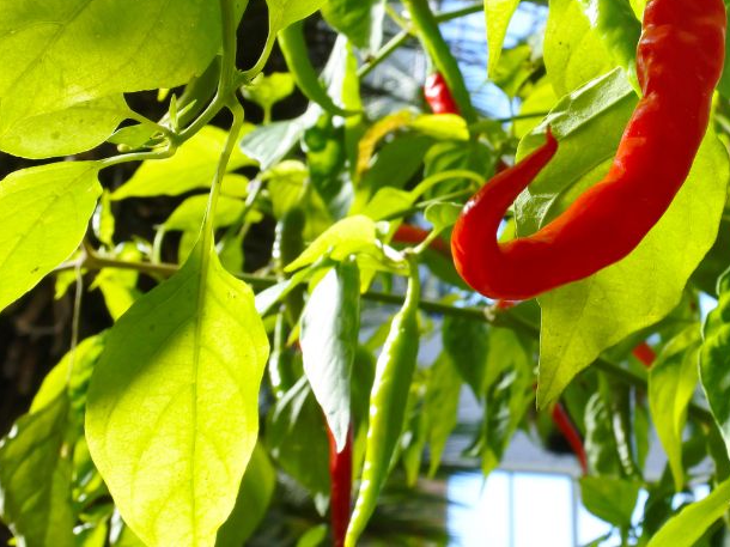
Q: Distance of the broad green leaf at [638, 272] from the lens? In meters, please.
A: Roughly 0.50 m.
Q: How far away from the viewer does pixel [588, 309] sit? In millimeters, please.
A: Its depth is about 496 mm.
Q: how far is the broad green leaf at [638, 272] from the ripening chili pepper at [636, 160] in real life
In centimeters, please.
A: I'd say 8 cm.
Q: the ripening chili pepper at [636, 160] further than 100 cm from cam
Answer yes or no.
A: no
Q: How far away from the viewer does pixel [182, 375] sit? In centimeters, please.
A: Looks like 51 cm.
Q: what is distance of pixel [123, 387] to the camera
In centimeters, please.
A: 51 cm from the camera.
